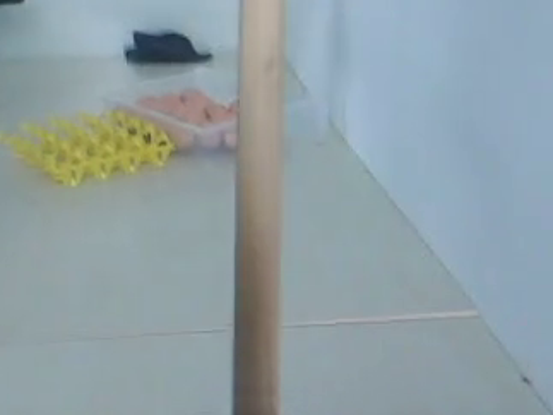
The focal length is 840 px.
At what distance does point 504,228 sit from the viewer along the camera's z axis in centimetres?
78.2

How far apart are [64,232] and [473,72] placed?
53.3cm

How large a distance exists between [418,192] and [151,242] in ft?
1.09

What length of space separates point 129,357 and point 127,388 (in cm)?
5.3

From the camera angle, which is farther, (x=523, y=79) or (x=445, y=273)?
(x=445, y=273)

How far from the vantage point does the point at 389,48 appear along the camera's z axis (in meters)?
1.15

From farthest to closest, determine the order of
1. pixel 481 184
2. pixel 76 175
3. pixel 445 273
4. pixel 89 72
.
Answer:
pixel 89 72 > pixel 76 175 > pixel 445 273 > pixel 481 184

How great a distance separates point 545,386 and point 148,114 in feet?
2.93

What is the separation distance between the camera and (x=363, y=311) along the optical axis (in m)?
0.86

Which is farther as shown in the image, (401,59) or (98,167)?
(98,167)

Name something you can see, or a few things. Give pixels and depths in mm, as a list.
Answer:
- wooden chopstick (257, 132): 115 mm

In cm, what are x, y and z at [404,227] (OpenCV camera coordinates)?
(16.1, 2.5, 106.2)

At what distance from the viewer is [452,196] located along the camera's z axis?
916 millimetres

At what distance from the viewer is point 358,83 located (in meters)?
1.32

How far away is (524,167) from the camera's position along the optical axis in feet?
2.41

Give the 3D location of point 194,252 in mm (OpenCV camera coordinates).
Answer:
(-98, 54, 999)

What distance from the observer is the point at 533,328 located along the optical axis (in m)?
0.72

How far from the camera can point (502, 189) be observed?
785 millimetres
